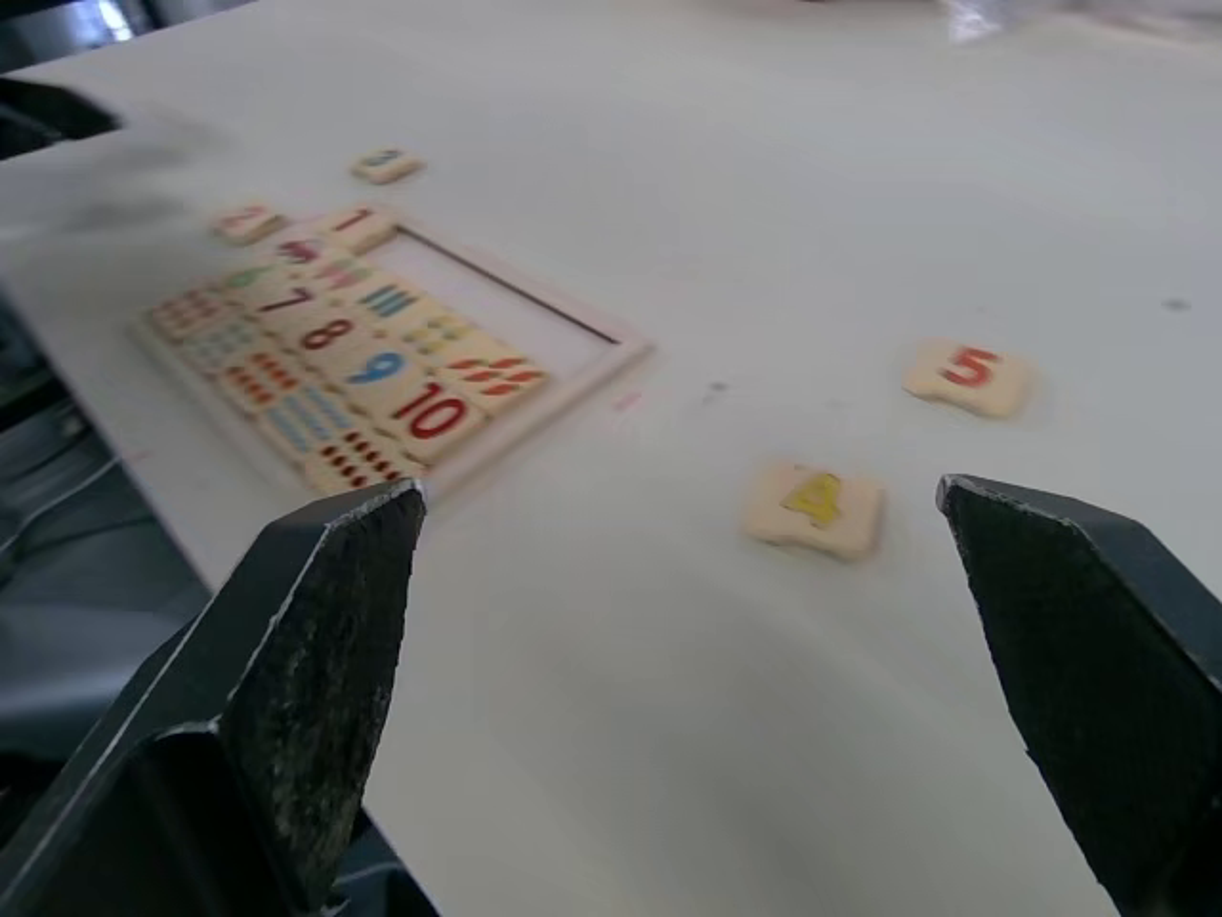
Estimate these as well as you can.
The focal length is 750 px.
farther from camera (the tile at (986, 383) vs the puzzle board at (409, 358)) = the puzzle board
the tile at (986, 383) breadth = 0.036 metres
